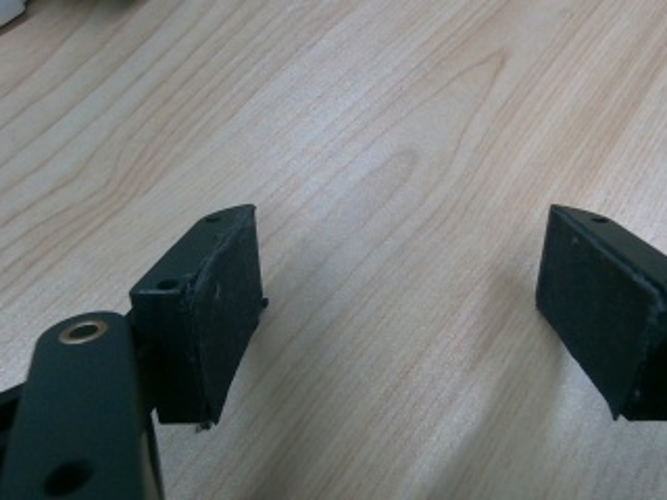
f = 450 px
camera to the spot at <124, 132> longer than camera to the spot at <593, 476>? Write 1 for yes and 0 for no. Answer: 1
Tell me which of the spot at <626, 365> and the spot at <76, 213> is more distant from the lens. Answer: the spot at <76, 213>
If you measured straight from the spot at <124, 132> to the spot at <593, 476> with a ruler, what would you get? Measure in centimeters. Answer: 14.2 cm
Along the viewing direction, how far away is the spot at <246, 269>? Measure in centimeters. Answer: 8.9 cm
distance from camera to the spot at <503, 365>? Measure in centimeters. Answer: 9.6 cm
Range to the spot at <474, 136>? Measure in centimeters. Answer: 12.3 cm
Based on this photo, what's the distance between the spot at <474, 136> and the spot at <503, 365>? Measure in centimeters. Answer: 6.3 cm
